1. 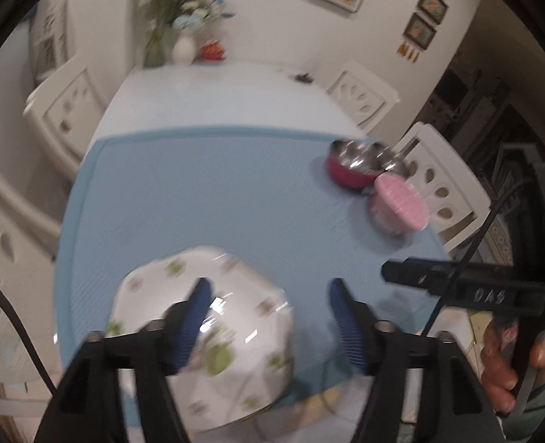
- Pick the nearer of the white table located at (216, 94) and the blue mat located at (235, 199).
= blue mat
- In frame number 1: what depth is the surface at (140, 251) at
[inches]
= 9.2
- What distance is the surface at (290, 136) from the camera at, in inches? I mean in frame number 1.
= 17.7
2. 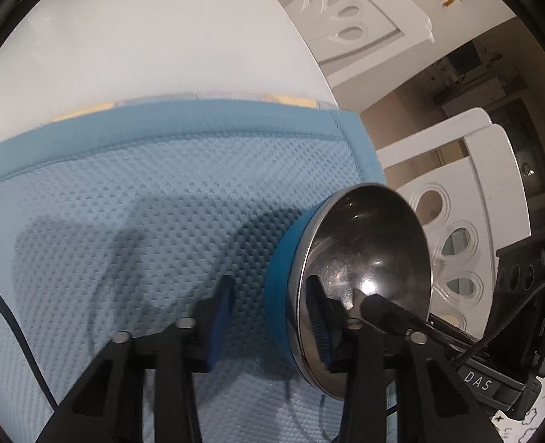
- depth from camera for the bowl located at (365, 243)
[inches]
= 5.5
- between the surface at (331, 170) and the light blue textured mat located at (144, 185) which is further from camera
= surface at (331, 170)
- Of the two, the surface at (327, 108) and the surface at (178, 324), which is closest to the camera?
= surface at (178, 324)
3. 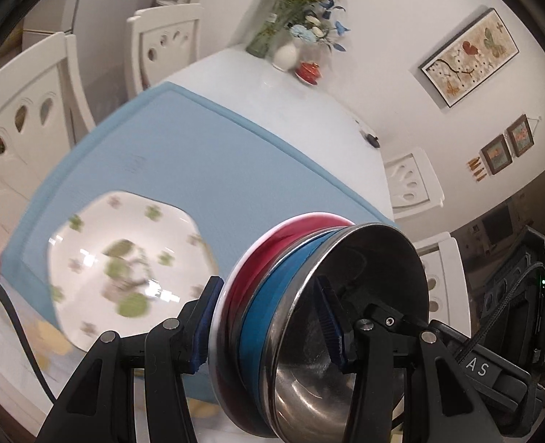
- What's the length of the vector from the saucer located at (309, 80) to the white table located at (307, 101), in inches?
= 6.0
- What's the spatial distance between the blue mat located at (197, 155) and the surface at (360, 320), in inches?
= 13.0
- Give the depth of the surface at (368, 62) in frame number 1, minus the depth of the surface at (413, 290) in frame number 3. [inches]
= 27.5
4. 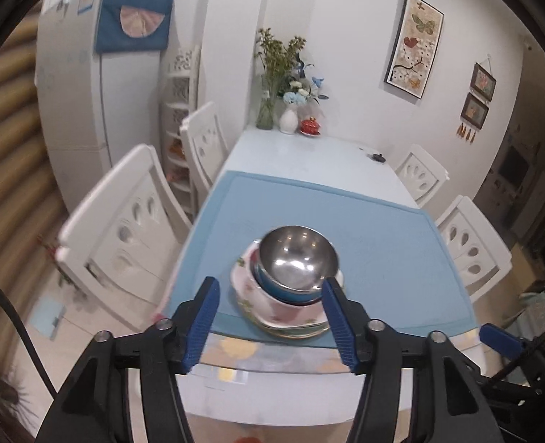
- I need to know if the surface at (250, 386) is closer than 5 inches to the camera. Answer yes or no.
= no
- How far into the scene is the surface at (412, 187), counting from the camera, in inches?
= 34.5
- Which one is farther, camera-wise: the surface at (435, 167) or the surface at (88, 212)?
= surface at (435, 167)
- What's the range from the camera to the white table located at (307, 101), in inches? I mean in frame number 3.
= 26.5
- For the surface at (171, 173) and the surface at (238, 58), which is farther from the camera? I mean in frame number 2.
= surface at (238, 58)
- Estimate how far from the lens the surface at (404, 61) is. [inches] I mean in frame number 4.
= 29.0
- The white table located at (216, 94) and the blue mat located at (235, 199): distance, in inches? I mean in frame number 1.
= 15.0
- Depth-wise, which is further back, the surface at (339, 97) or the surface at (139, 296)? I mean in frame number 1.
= surface at (339, 97)
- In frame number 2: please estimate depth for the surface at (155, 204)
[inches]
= 4.4
